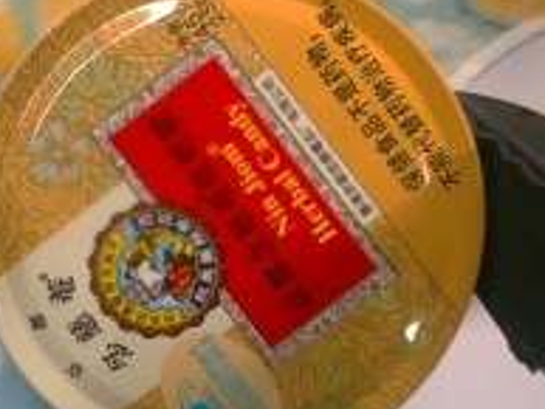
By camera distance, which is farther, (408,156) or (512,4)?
(512,4)

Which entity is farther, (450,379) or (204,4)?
(450,379)

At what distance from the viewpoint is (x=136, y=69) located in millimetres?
74

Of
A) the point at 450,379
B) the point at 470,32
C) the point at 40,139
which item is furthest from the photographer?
the point at 470,32

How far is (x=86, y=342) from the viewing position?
75 mm

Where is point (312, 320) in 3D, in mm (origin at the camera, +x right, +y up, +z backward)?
(5, -14, -78)

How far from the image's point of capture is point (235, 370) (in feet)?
0.254

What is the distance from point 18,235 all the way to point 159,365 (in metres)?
0.024

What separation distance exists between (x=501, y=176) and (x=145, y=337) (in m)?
0.049

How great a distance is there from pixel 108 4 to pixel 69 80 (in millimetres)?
11

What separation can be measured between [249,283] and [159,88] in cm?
2.7

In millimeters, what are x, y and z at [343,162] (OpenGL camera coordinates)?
(8, 5, -78)

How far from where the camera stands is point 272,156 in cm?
7.7

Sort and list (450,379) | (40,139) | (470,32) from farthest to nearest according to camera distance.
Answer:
(470,32), (450,379), (40,139)

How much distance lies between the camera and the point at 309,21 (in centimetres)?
7.6

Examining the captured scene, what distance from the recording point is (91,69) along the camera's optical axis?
0.239 ft

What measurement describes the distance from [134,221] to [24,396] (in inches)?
5.90

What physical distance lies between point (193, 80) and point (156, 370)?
1.44 inches

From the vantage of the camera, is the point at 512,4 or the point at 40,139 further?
the point at 512,4

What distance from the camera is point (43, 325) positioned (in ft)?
0.242

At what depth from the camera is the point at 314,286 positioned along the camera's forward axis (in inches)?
3.08

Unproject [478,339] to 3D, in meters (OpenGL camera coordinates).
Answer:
(0.076, -0.051, -0.248)

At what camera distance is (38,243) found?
7.3cm
